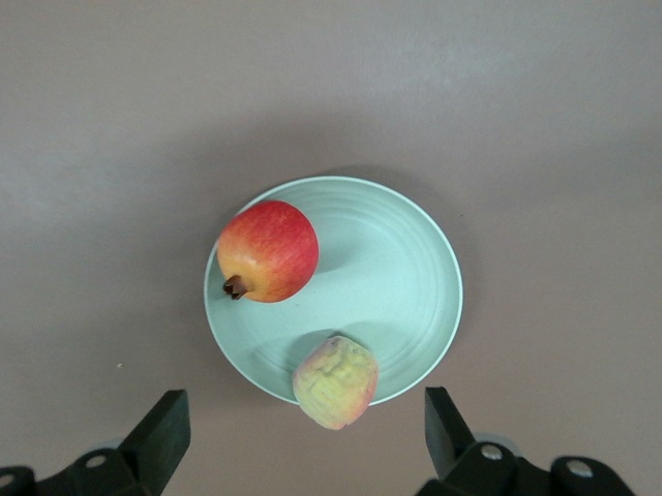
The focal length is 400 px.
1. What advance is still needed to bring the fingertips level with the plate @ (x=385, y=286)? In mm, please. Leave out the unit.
207
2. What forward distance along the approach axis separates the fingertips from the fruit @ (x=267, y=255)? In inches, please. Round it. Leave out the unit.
5
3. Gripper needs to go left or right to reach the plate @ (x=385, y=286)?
right
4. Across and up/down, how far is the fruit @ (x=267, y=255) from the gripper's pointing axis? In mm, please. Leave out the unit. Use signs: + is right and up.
-35, 41
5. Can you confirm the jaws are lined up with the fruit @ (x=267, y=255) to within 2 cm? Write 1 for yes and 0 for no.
0
